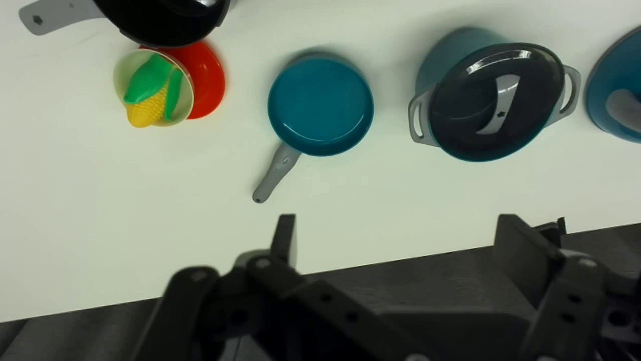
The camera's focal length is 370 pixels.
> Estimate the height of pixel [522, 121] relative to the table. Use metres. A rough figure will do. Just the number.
0.09
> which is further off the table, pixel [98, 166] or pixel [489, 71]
pixel [489, 71]
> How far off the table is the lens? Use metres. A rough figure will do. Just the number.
0.40
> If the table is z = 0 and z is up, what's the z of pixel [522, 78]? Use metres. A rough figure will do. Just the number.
0.10
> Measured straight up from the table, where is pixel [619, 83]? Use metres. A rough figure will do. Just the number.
0.03
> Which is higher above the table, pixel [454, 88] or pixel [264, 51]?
pixel [454, 88]
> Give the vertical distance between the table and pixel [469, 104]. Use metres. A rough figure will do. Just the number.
0.10
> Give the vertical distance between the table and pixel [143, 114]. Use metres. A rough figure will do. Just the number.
0.06
